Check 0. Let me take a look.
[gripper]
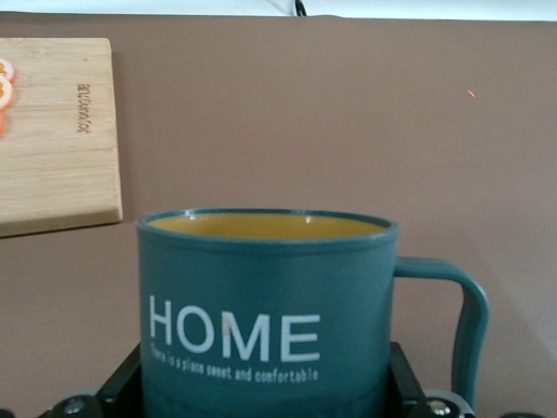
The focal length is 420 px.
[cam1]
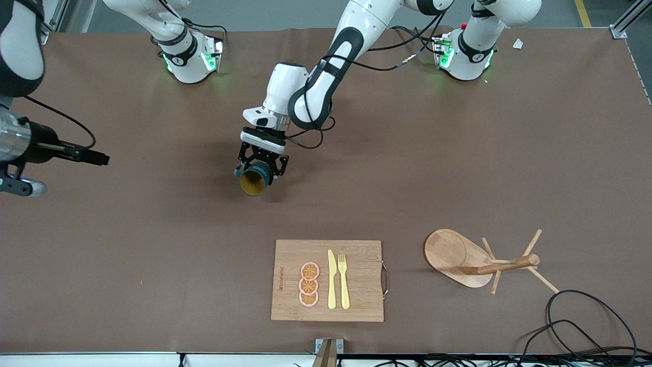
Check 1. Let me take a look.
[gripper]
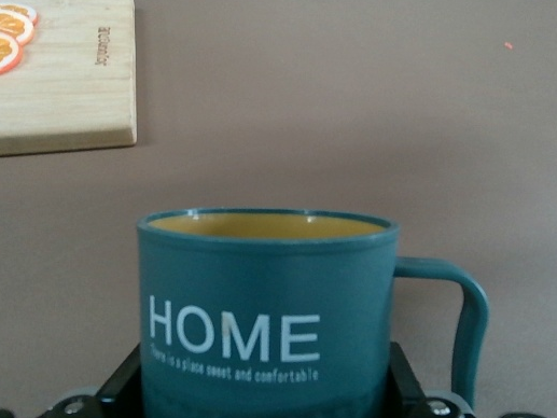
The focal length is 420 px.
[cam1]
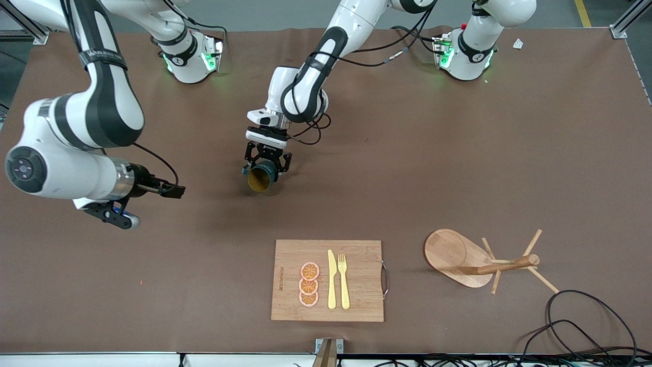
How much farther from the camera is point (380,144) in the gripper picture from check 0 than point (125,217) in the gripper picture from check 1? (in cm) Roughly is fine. 16 cm.
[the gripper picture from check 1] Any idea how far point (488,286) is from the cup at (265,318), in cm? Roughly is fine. 20 cm.
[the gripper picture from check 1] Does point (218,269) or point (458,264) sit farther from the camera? Point (458,264).
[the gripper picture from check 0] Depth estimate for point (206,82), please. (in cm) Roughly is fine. 45 cm.
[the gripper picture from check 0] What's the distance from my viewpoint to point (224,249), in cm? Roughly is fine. 9 cm.
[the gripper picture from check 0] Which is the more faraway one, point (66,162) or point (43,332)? Point (66,162).
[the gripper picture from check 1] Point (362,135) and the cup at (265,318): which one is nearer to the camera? The cup at (265,318).
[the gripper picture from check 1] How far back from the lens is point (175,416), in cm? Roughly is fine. 10 cm.
